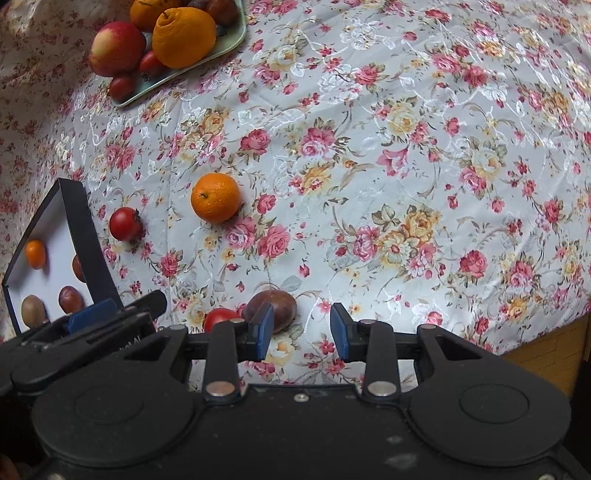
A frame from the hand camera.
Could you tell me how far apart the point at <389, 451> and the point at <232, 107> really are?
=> Around 25.9 cm.
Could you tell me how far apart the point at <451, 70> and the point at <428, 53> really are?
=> Around 2.8 cm.
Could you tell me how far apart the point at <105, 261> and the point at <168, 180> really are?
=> Around 12.4 cm.
